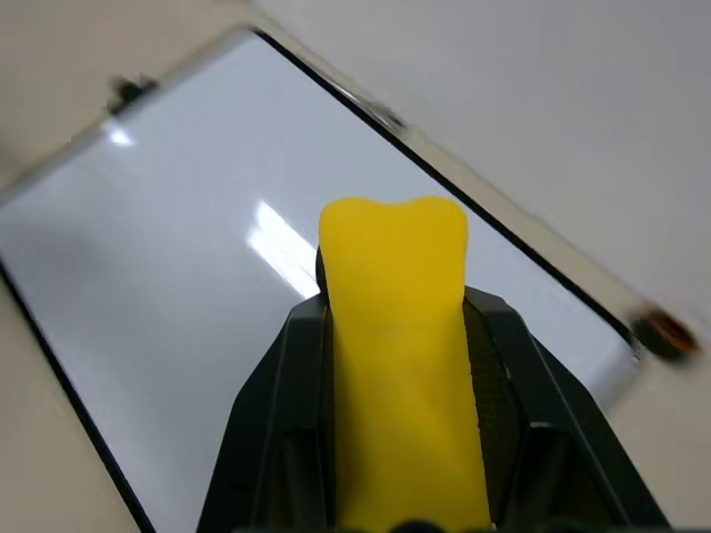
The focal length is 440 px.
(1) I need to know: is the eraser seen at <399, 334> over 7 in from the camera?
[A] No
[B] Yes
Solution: A
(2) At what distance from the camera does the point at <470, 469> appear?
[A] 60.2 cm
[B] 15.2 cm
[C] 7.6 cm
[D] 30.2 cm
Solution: C
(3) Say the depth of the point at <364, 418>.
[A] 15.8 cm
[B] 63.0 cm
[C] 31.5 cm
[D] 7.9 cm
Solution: D
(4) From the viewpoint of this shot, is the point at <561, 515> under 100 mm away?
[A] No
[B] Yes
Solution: B
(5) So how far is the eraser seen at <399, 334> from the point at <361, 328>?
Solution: 0.7 cm
